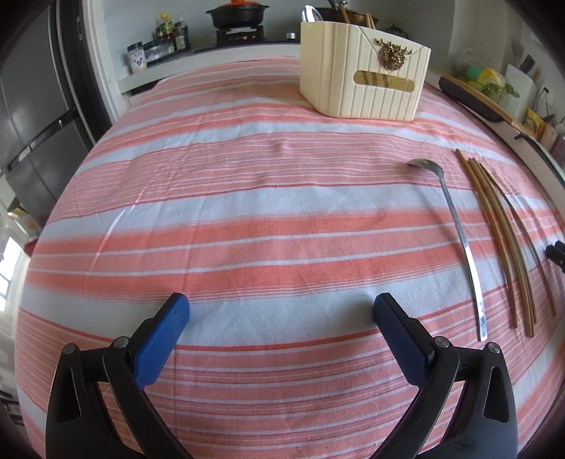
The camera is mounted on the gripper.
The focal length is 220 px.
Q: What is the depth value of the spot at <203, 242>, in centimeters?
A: roughly 13.3 cm
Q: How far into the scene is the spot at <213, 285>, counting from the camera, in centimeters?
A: roughly 11.6 cm
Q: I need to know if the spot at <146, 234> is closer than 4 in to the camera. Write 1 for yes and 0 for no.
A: 0
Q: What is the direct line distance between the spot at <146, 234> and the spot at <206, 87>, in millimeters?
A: roughly 343 mm
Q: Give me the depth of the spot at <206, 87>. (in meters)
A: roughly 0.331 m
